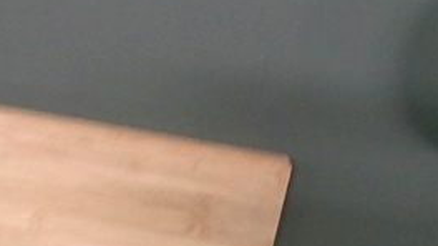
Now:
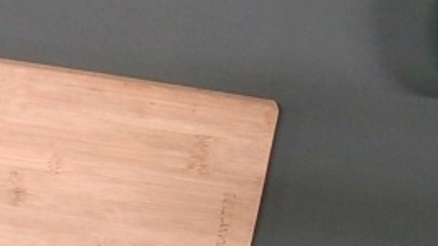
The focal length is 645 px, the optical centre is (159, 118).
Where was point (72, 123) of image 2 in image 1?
[57, 177]
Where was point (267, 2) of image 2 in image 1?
[282, 47]
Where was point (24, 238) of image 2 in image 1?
out of view
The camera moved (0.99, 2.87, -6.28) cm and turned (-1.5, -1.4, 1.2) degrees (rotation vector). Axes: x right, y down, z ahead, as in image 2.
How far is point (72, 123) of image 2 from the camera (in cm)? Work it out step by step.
In image 1: (57, 177)
Lens distortion: small
Without the rotation = (57, 177) rotated by (1.5, 1.4, -1.2) degrees = (74, 162)
Disparity in y = 162 - 123 = 39 px
Pixels from centre = 162 - 118 = 44 px
Depth = (focal length * move down - pixels from centre * move ahead) / disparity = (645 * 2.87 - 44 * (-6.28)) / 39 = (1851.15 - (-276.32)) / 39 = 2127.47 / 39 = 54.6 cm
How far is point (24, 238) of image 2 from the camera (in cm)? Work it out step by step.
In image 1: out of view, so can't triangulate
Estimated depth ~ 58.7 cm
